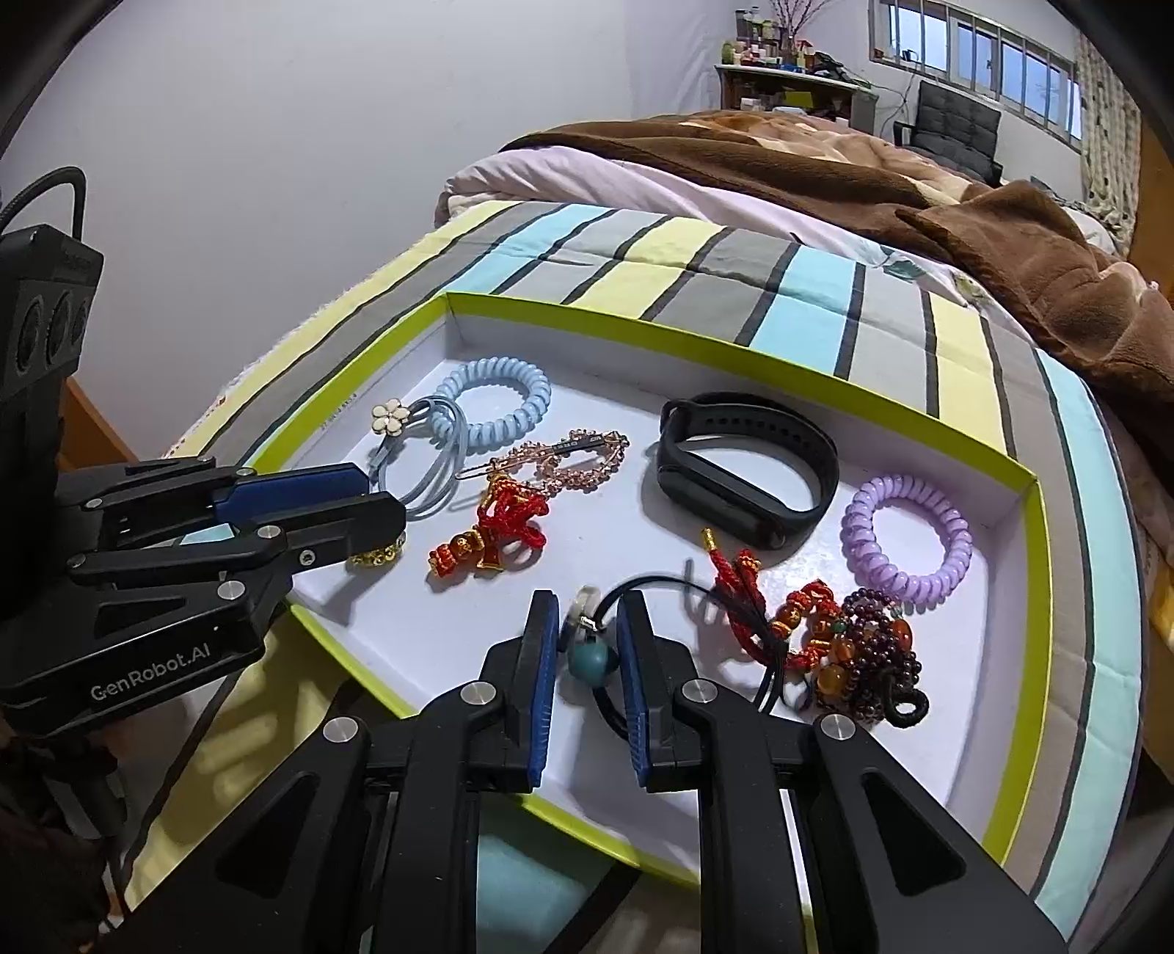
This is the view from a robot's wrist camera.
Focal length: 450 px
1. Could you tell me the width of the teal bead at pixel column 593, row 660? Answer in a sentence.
I'd say 1.3cm.
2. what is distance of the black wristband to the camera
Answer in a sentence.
Its depth is about 13.9cm.
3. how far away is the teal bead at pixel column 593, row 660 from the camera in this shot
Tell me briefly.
Approximately 11.2cm.
